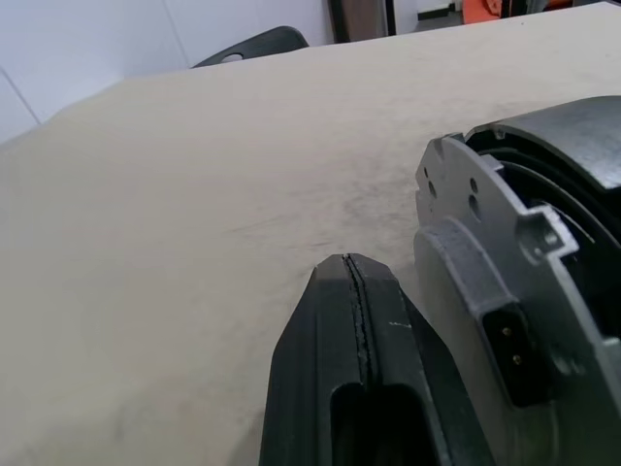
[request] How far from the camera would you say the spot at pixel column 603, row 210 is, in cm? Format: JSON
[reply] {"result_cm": 7.6}
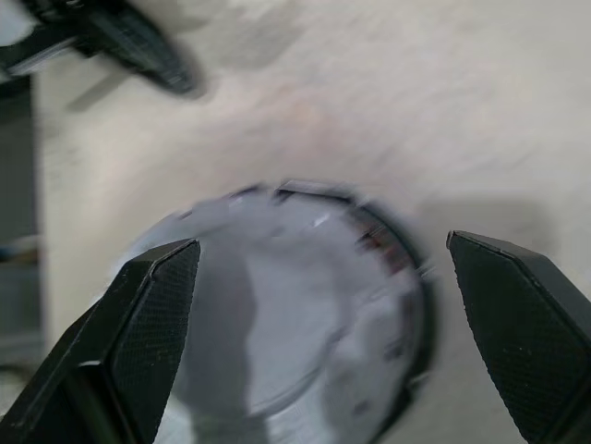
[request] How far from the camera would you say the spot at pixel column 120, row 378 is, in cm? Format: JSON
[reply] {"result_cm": 5.9}
